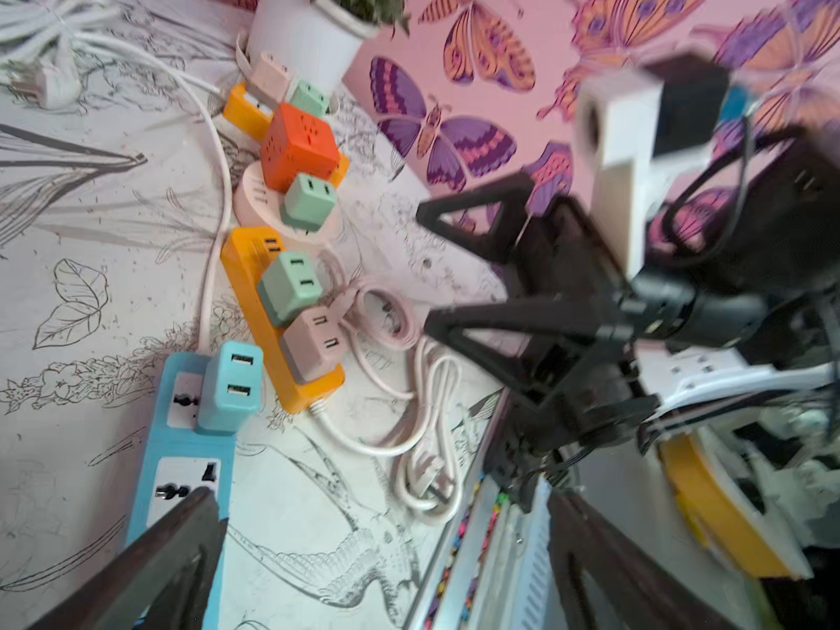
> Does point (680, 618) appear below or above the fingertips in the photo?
In the photo, point (680, 618) is below the fingertips.
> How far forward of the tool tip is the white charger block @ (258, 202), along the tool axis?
About 294 mm, forward only.
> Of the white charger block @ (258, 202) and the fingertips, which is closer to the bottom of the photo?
The fingertips are closer to the bottom edge than the white charger block @ (258, 202).
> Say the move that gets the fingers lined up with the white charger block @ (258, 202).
Slide 127 mm left and 17 mm up.
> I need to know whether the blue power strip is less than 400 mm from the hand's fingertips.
yes
